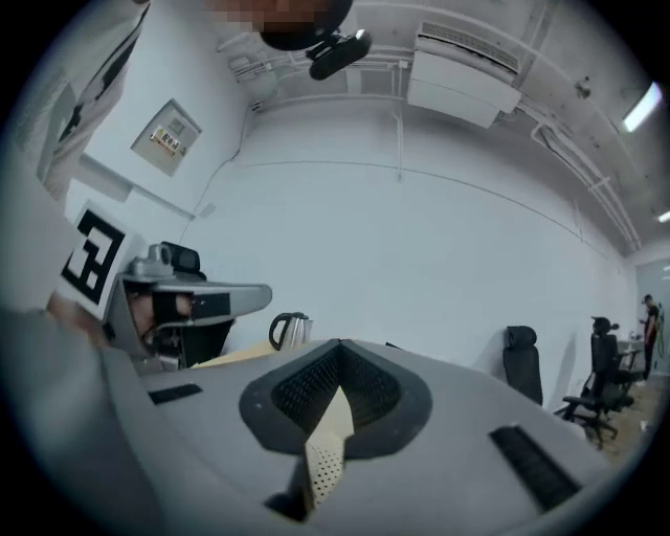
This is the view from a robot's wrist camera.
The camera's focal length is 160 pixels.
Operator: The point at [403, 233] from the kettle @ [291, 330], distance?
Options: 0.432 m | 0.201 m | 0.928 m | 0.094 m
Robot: 0.928 m
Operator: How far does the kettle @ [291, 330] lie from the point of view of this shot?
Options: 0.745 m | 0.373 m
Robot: 0.745 m
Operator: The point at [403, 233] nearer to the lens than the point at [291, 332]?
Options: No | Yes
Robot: No
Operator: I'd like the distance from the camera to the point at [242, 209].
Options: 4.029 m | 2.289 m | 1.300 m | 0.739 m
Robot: 1.300 m
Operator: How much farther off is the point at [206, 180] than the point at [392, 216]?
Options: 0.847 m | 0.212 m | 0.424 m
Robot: 0.212 m
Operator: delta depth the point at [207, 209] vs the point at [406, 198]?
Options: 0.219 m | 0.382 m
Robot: 0.219 m
